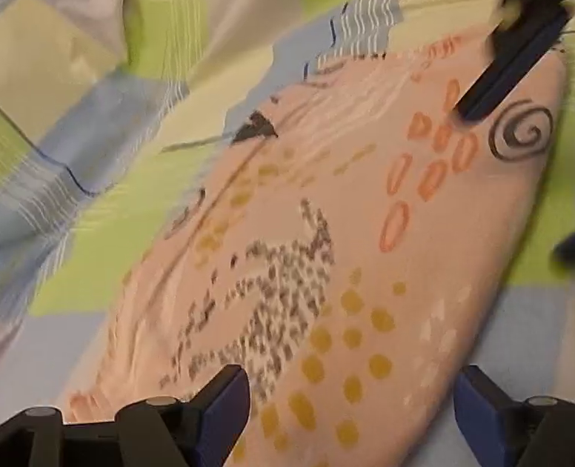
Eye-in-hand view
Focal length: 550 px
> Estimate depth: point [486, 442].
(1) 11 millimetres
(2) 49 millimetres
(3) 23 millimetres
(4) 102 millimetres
4
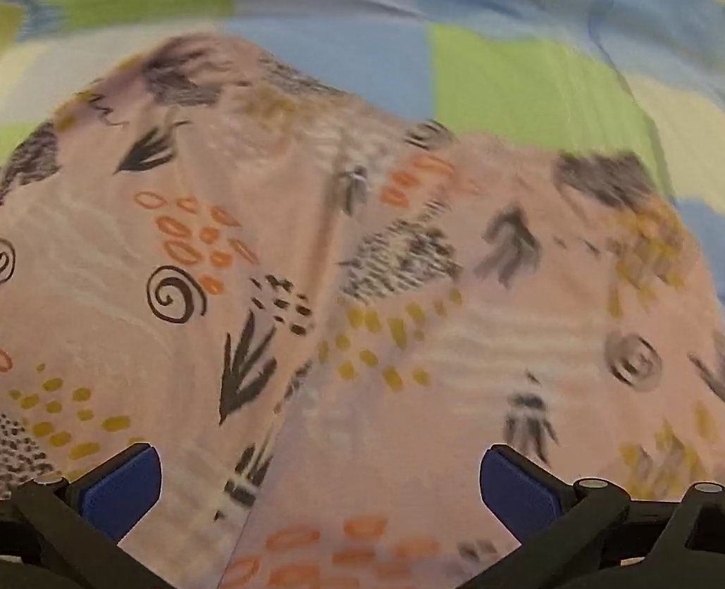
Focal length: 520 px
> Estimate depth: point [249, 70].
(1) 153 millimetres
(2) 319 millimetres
2
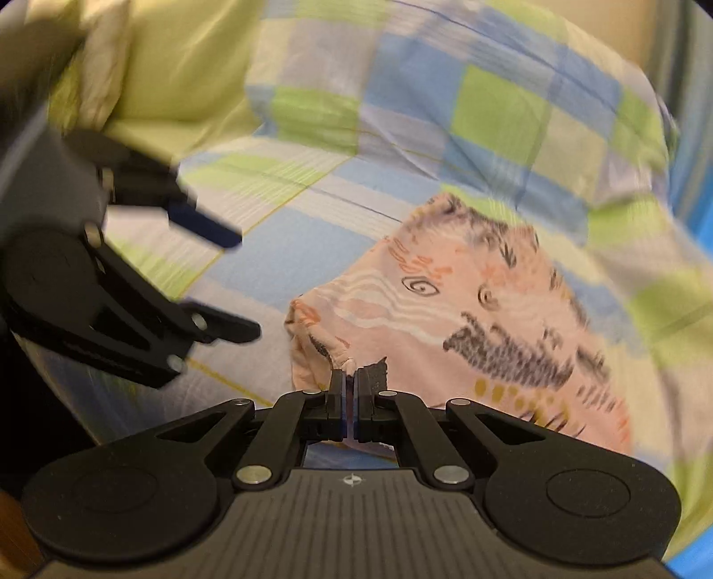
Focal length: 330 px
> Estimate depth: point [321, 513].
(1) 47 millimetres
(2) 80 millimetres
1
